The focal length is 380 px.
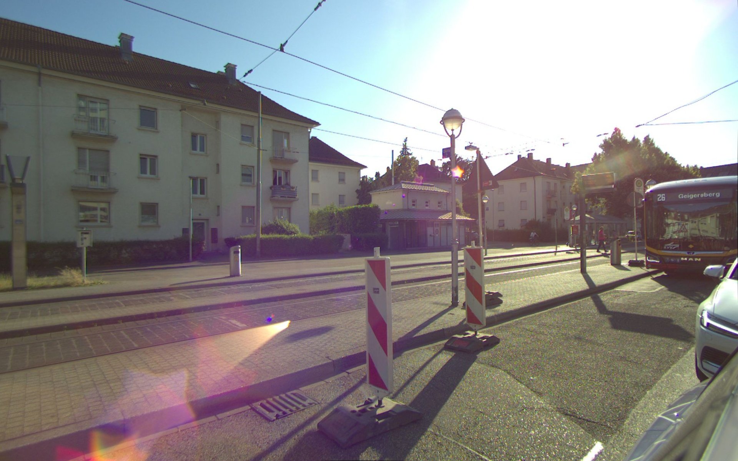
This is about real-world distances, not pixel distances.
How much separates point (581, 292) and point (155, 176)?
79.0 feet

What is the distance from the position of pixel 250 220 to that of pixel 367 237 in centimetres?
888

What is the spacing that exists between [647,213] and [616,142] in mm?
46878

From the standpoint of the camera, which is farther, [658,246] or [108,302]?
[658,246]

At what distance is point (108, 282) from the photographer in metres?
11.9

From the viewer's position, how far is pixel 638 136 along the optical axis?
48948mm

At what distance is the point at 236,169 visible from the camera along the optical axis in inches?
1074

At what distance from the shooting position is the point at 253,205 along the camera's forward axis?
1113 inches

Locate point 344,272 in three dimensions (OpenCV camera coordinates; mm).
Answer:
(-765, 1763, 14958)

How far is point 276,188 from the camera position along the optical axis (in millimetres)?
28580

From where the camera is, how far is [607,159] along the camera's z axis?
49750mm

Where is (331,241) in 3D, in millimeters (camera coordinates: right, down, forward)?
(-2332, 1082, 27093)

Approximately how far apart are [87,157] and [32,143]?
235 cm

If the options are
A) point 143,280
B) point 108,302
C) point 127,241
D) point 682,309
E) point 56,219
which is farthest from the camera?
point 127,241

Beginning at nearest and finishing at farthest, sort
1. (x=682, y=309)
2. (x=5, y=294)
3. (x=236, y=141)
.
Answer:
(x=682, y=309), (x=5, y=294), (x=236, y=141)

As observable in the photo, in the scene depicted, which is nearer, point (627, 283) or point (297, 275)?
point (627, 283)

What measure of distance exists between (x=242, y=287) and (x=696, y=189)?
14.6 m

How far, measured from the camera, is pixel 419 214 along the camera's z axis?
33979 mm

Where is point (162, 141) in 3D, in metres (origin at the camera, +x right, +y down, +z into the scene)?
(-12.77, -5.12, 24.15)

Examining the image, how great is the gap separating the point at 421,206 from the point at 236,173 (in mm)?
17804

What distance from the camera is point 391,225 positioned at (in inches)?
1353

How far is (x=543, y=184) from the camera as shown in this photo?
6020cm

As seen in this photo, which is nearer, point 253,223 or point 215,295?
point 215,295
